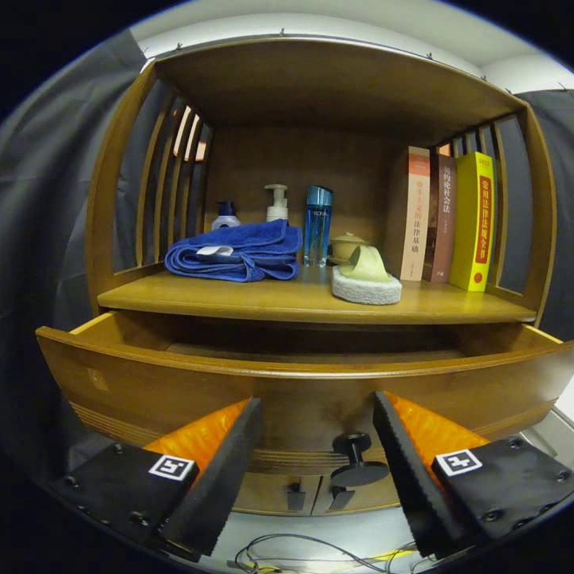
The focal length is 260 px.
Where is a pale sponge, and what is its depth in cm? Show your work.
Position in the image: (366, 285)
Edges: (332, 275), (388, 275)
Span in pixels = 388 - 332 = 56 px
Real span ≈ 6.6 cm
Depth = focal length * real span / span in pixels = 260 * 6.6 / 56 = 30.6 cm
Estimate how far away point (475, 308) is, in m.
0.29
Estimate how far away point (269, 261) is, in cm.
35.6
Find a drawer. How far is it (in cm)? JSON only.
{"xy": [150, 369], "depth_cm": 14.5}
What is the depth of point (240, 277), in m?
0.36
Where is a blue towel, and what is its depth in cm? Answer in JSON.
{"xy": [263, 241], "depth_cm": 37.8}
